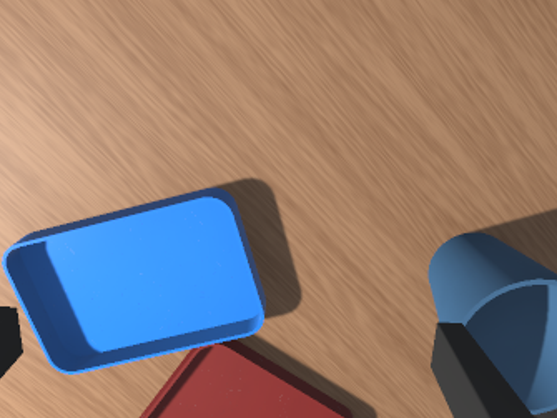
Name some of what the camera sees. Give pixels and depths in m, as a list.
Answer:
- cup (522, 322): 0.329 m
- tray (138, 282): 0.367 m

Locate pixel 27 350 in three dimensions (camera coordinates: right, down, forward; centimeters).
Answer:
(-19.5, 11.0, 39.2)

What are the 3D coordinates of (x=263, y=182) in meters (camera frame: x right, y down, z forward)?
(-0.010, -0.018, 0.343)

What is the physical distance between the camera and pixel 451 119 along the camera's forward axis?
0.33 meters

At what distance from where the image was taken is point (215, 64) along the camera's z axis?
1.044 feet

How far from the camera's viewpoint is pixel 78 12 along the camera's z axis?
0.31m

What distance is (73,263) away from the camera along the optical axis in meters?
0.36

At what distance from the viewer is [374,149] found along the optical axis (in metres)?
0.33

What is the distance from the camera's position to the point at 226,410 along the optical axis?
40.2 centimetres

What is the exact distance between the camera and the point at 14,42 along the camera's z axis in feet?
1.04

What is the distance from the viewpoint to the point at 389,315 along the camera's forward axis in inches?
14.69
